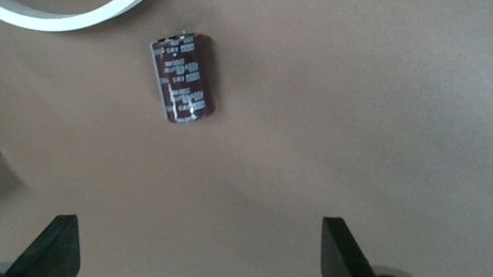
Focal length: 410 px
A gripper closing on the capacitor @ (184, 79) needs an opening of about 2.6 centimetres.
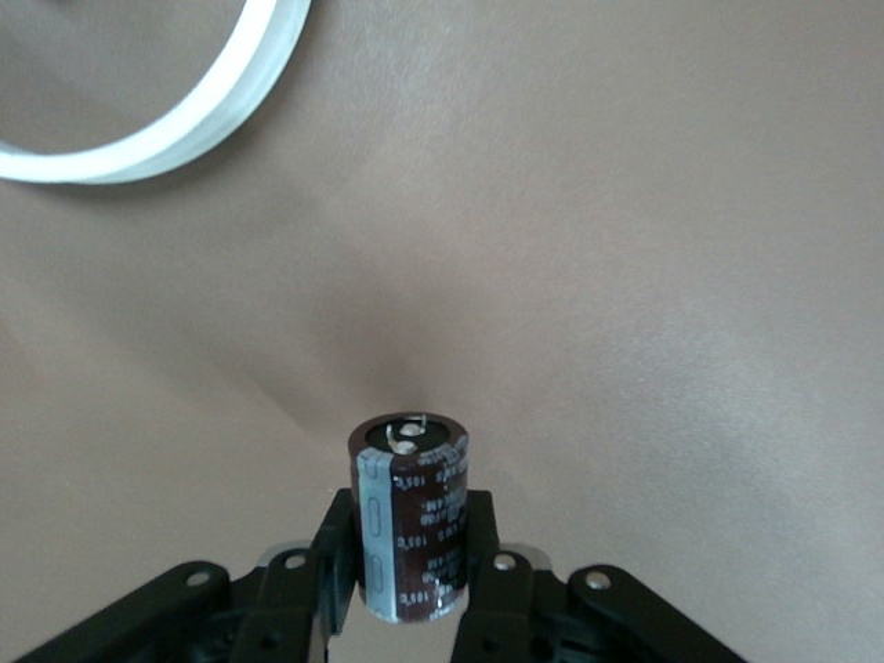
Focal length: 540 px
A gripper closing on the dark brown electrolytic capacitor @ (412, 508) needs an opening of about 2.7 centimetres.
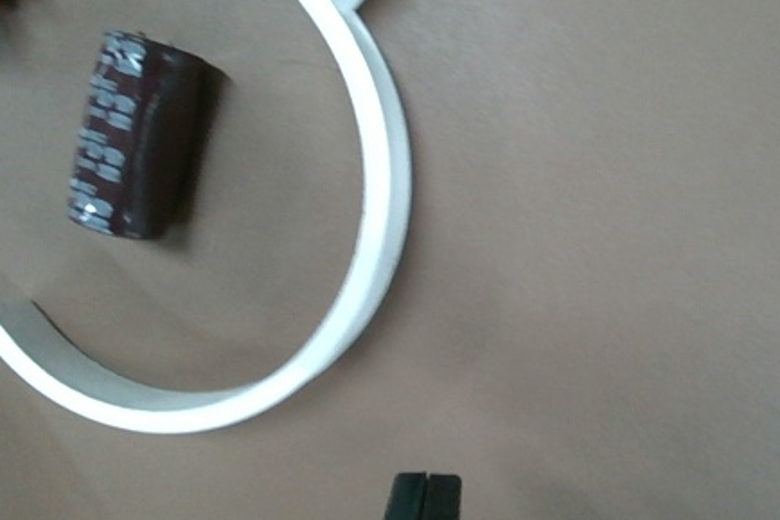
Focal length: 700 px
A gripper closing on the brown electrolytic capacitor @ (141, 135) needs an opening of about 3.6 centimetres.
